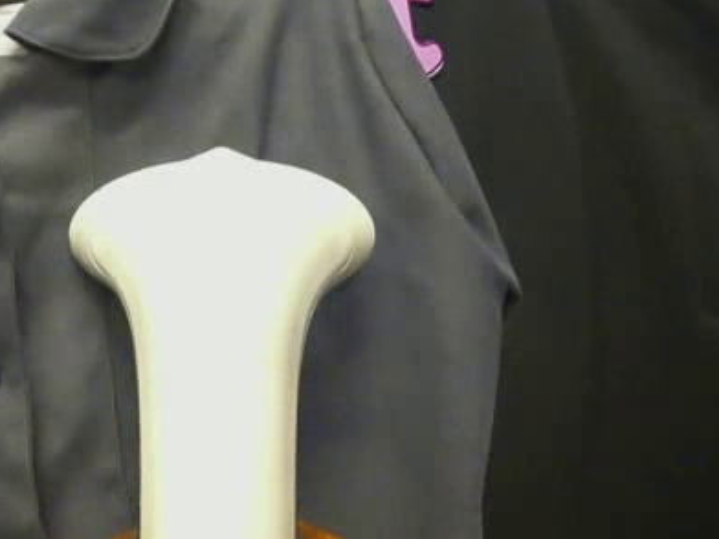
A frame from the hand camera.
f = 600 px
Along the camera's viewing axis, the spot at pixel (562, 371) is 113 cm out.
Relative to the camera, the spot at pixel (90, 323) sits at a depth of 23 cm.
For the spot at pixel (30, 428) versus the spot at pixel (437, 332), closer to the camera is the spot at pixel (30, 428).
Measured from the camera, the farther of the spot at pixel (483, 418) and the spot at pixel (518, 398) is the spot at pixel (518, 398).
The actual distance between the spot at pixel (437, 332) and the spot at pixel (30, 428) is close to 18 cm.
